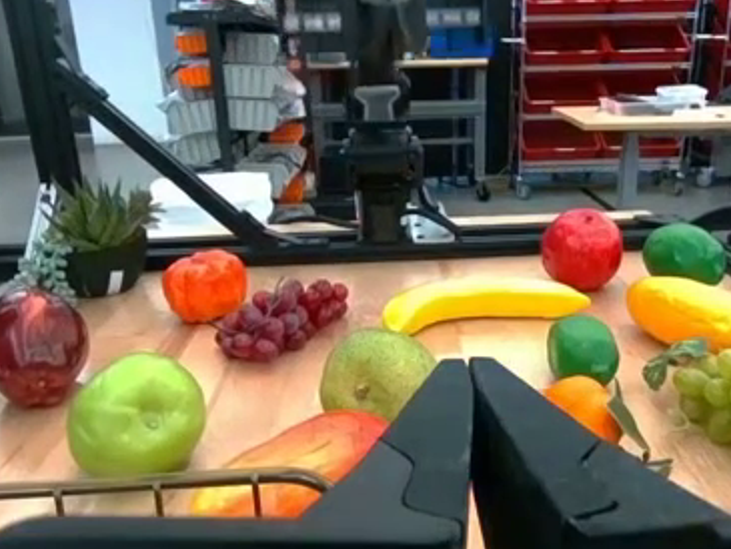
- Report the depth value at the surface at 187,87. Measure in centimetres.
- 263.6 centimetres
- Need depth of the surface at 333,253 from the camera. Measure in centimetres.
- 75.7 centimetres
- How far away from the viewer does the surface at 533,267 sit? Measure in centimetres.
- 71.3 centimetres
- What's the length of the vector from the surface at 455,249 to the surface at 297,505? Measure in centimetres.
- 49.7 centimetres
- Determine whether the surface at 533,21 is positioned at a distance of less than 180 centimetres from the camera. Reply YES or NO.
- NO
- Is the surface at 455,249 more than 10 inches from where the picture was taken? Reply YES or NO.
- YES
